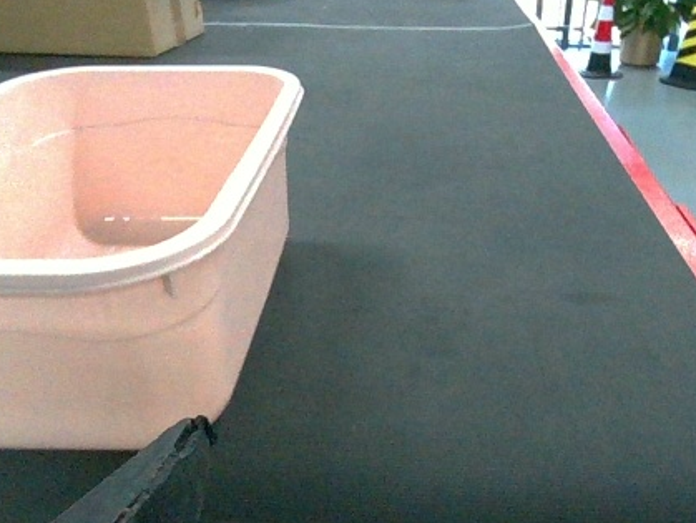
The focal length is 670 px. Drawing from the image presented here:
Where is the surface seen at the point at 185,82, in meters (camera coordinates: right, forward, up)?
(-0.131, 0.563, 0.146)

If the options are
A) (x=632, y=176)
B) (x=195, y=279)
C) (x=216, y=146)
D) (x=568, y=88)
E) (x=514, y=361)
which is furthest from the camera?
(x=568, y=88)

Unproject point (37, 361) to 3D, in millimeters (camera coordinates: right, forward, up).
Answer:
(-152, 342, -50)

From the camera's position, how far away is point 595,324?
48.8cm

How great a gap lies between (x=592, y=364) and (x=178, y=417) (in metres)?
0.274

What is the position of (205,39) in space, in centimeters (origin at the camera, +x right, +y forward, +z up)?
(-30.3, 148.0, 47.7)

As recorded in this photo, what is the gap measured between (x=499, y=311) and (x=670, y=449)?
169 millimetres

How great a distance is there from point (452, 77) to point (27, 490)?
0.945m

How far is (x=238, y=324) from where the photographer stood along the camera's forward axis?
0.420m

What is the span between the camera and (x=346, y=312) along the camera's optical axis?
519 mm

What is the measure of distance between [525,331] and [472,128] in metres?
0.488

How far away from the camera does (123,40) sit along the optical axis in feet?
4.270

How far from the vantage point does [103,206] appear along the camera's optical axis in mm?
610

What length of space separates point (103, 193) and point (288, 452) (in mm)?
323

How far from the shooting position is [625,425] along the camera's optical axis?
1.298 feet

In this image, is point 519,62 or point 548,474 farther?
point 519,62

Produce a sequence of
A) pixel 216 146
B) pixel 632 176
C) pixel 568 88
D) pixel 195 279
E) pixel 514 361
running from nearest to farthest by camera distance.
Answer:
pixel 195 279 < pixel 514 361 < pixel 216 146 < pixel 632 176 < pixel 568 88

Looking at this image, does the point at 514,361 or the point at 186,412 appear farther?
the point at 514,361

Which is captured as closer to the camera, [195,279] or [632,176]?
[195,279]

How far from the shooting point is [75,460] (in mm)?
404

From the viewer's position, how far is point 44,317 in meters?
0.322

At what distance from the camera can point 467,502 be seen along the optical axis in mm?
371

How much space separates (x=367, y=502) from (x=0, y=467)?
21.6 centimetres
